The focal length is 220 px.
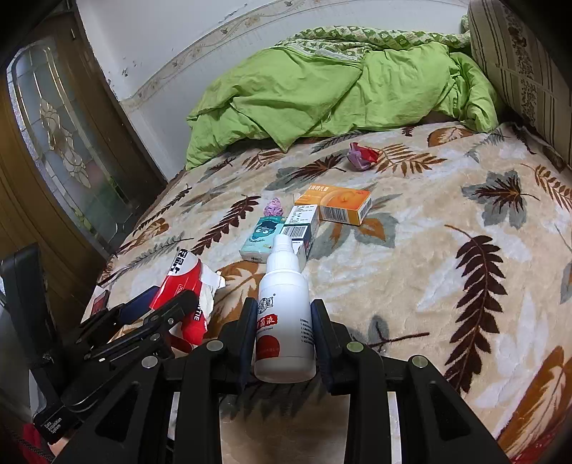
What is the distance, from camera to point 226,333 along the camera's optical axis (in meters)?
0.088

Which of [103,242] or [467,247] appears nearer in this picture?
[467,247]

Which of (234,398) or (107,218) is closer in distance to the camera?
(234,398)

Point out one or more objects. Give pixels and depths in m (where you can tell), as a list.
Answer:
- dark glass door (64,143)
- small purple wad (274,207): 0.331 m
- orange box (340,203): 0.272 m
- white spray bottle (284,321): 0.099 m
- leaf-patterned blanket (447,250): 0.183 m
- teal tissue pack (261,239): 0.281 m

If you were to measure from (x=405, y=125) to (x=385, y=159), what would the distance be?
0.225 m

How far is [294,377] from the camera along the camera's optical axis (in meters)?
0.090

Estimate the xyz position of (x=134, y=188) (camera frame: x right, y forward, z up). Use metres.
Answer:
(-0.768, 0.928, 0.300)

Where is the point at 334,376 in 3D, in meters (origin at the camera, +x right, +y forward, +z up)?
(0.018, 0.066, -0.046)

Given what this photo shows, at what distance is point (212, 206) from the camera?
1.475ft

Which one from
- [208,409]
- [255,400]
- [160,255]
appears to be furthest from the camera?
[160,255]

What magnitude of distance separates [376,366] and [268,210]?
0.954 feet

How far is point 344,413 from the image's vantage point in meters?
0.123

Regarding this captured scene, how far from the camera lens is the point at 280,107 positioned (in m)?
0.498

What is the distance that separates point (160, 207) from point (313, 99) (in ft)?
1.847

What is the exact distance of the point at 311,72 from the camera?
464 millimetres

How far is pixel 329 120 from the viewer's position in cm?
51.6

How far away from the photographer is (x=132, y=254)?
466mm

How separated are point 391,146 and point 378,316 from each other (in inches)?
14.74
